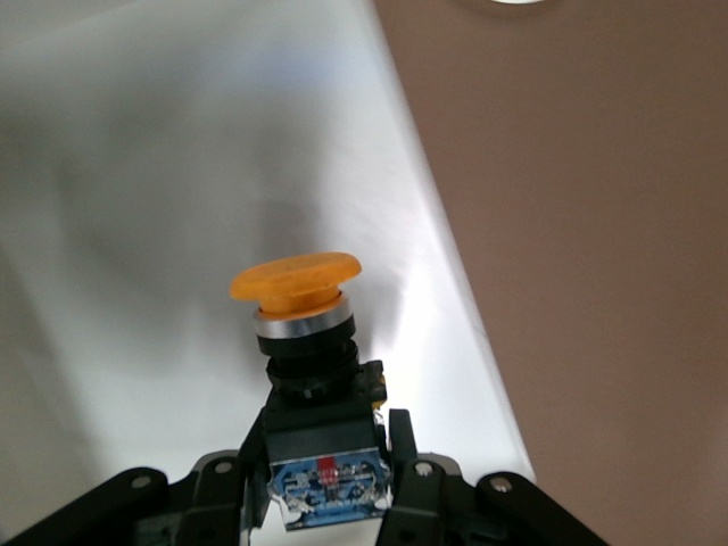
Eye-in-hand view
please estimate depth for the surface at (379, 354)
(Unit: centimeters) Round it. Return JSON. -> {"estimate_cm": 21}
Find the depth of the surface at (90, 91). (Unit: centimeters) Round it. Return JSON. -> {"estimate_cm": 18}
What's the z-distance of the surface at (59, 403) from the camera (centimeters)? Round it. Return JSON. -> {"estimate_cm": 20}
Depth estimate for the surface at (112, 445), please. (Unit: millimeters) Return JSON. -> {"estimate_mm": 204}
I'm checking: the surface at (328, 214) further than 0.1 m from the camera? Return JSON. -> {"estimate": true}
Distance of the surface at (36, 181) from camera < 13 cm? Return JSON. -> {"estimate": false}
